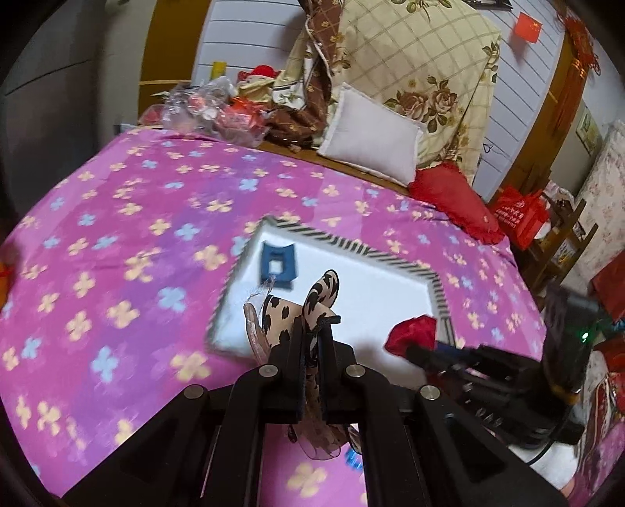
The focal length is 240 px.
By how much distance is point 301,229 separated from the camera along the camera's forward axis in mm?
375

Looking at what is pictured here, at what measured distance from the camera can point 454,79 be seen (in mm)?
647

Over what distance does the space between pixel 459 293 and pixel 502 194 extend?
3.718ft

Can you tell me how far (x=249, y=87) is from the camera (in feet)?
2.40

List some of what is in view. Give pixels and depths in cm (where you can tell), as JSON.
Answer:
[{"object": "striped tray", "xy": [352, 250], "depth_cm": 39.1}, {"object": "blue clip", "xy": [278, 267]}]

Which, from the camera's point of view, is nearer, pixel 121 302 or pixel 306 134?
pixel 121 302

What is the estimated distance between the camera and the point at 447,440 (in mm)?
44

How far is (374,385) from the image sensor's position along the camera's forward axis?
6.9 cm

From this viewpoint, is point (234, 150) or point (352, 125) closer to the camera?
point (234, 150)

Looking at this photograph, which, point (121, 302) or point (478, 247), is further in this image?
point (478, 247)

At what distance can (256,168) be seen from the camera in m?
0.54

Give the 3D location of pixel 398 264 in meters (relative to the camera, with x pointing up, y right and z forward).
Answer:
(-0.004, 0.147, 0.398)

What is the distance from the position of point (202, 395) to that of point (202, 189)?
0.45 metres

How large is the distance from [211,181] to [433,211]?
603 mm

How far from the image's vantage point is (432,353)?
0.546ft

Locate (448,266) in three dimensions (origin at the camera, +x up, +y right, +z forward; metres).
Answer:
(-0.010, 0.317, 0.501)

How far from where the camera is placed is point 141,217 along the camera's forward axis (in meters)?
0.33

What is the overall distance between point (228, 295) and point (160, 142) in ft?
1.85
